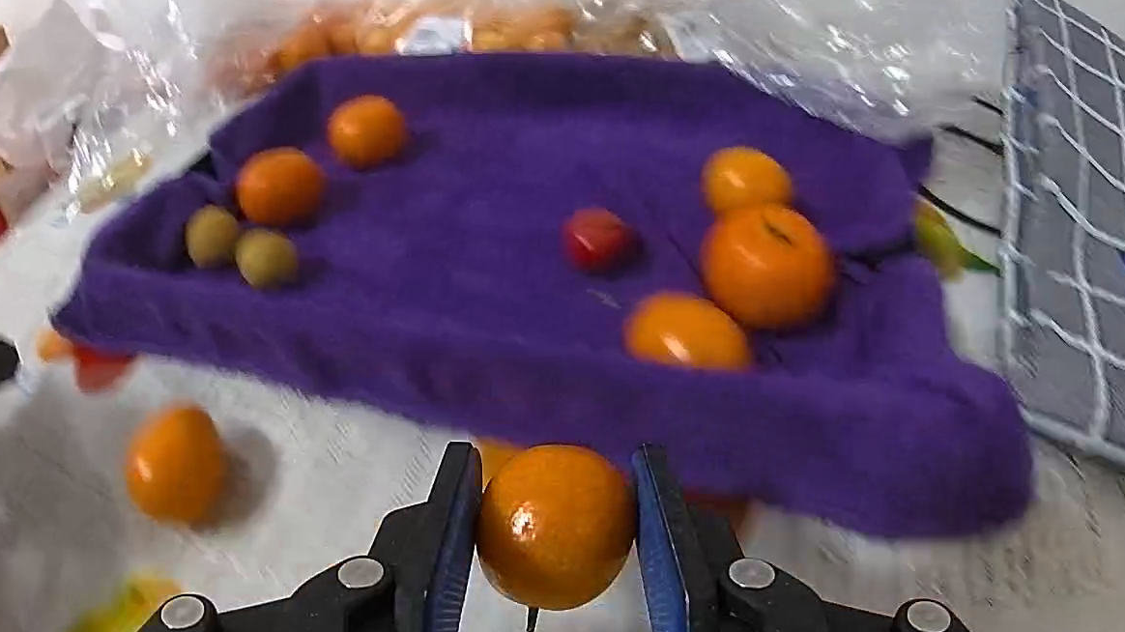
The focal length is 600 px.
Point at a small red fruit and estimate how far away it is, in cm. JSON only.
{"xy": [600, 242], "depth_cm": 21.1}
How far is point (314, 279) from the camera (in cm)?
23.0
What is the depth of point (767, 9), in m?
0.284
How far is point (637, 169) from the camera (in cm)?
26.7
